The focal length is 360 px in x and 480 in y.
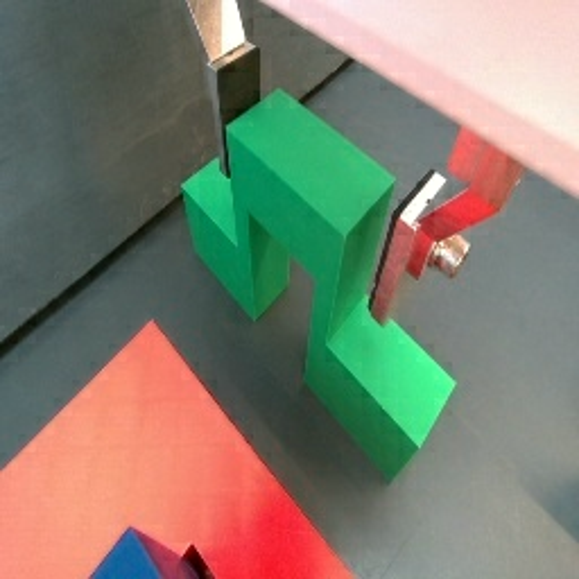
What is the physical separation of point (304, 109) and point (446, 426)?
14.4cm

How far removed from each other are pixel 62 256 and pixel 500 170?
0.226 meters

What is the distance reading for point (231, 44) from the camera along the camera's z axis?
15.7cm

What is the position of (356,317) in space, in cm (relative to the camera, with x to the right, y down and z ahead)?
(3.5, 0.9, 16.7)

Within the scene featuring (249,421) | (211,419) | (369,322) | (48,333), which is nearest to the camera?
(211,419)

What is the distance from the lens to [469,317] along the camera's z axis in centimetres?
22.2

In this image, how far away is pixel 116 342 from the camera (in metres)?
0.210

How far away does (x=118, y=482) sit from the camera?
0.124 meters

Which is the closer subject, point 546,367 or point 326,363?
point 326,363

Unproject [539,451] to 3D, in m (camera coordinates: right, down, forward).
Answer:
(0.136, 0.063, 0.186)

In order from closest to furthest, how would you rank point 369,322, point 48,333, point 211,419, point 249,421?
point 211,419 < point 369,322 < point 249,421 < point 48,333

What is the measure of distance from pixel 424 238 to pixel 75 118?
209 millimetres

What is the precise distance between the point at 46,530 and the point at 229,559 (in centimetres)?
6.2

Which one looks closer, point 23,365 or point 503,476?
point 503,476

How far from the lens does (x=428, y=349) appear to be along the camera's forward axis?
8.34 inches

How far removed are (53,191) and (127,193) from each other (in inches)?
1.66

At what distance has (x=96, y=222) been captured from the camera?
8.78 inches

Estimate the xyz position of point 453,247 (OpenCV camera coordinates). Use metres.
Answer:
(0.058, -0.011, 0.120)

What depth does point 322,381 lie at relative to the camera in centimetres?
18.3

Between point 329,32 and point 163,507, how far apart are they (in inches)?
4.67

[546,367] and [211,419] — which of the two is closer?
[211,419]

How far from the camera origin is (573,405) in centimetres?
19.7

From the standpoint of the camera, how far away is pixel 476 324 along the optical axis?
0.220m
